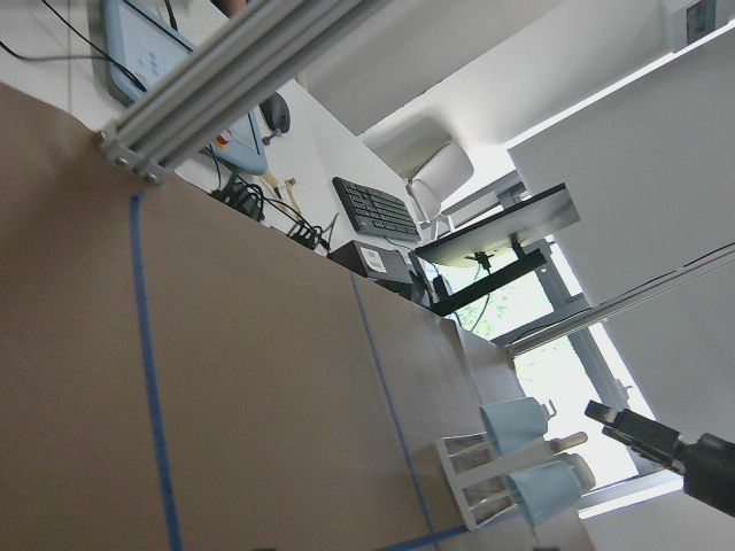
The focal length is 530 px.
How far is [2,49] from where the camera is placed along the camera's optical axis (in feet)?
1.95

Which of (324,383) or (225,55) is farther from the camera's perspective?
(324,383)

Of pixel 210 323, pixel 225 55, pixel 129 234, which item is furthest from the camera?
pixel 210 323

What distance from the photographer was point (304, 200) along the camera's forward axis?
3.588 feet

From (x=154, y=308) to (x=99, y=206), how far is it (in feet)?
0.33

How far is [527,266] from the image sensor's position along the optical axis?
125.0 cm

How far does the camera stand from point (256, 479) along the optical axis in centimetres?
47.6

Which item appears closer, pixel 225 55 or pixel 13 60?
pixel 225 55

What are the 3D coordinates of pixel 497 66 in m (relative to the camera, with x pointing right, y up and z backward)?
(0.560, 0.919, -2.304)

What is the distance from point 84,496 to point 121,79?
0.56 meters

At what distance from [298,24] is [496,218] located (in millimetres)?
681

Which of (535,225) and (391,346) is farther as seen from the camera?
(535,225)

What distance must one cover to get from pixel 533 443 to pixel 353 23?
1.967ft

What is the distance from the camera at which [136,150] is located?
495 mm

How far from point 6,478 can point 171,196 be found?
1.046ft

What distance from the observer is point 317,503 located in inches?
20.84

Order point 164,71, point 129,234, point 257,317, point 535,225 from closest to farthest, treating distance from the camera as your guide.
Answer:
point 129,234
point 257,317
point 164,71
point 535,225

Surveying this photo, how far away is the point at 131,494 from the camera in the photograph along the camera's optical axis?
0.37m

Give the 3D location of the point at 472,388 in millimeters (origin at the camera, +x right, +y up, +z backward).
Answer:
(214, -225, -1091)

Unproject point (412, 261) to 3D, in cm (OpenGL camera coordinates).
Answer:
(11.2, 4.4, -133.4)

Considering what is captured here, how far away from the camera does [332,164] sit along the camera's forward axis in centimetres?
132.2

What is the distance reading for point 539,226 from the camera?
1198 mm

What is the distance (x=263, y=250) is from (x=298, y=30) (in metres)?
0.30
